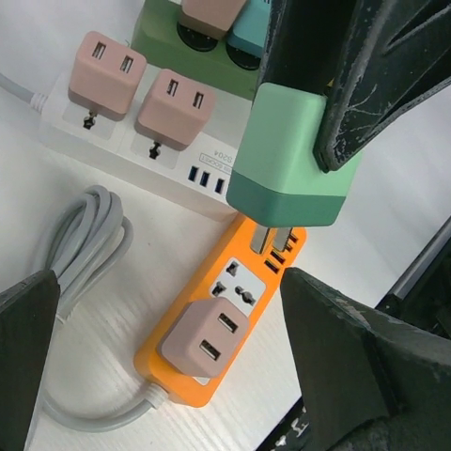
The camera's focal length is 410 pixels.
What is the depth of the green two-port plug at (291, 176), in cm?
12.8
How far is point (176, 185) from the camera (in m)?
0.291
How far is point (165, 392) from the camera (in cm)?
25.7
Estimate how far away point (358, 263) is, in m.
0.364
